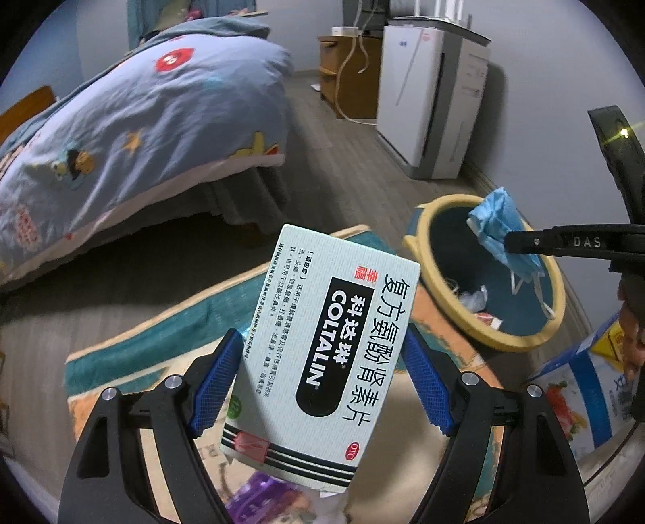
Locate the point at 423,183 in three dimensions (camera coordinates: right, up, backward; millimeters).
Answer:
(372, 307, -823)

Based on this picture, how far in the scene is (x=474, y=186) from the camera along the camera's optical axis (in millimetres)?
818

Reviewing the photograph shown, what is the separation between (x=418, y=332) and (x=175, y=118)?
1.385 ft

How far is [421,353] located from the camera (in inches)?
3.58

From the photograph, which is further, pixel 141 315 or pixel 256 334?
pixel 141 315

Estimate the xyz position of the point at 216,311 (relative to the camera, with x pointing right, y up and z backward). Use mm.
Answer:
(-121, -51, -261)

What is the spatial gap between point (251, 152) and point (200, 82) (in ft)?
0.495

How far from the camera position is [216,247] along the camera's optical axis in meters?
0.630

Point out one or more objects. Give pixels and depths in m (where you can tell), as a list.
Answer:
- bed (121, 132)
- white appliance (430, 105): 0.600 m
- pale medicine box (322, 347): 0.104 m
- bin (418, 258)
- purple wrapper (259, 500)
- mask (499, 230): 0.174 m

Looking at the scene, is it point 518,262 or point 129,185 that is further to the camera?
point 129,185

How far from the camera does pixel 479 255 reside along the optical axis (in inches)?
16.02

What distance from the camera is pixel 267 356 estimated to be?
10.4 cm

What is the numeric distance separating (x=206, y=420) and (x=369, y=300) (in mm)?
83

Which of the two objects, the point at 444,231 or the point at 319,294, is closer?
the point at 319,294

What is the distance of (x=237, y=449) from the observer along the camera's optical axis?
0.309 feet

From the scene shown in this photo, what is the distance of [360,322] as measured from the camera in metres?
0.106

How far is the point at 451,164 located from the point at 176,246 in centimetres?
98.8

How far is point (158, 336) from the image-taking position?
23.1cm
